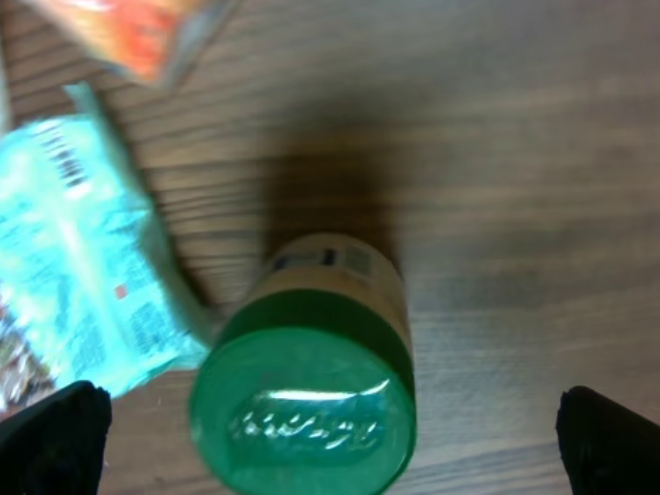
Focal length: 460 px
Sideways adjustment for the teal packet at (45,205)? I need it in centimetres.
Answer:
Left by 11.9 centimetres.
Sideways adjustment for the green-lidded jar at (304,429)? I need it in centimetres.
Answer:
Left by 1.0 centimetres.
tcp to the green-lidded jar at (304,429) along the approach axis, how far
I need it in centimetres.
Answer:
~2.0 centimetres.
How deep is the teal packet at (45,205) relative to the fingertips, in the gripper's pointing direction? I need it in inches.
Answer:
~3.8 inches.
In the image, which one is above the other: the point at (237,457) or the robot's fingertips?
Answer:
The robot's fingertips.
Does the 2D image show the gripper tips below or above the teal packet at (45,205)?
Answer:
Below.
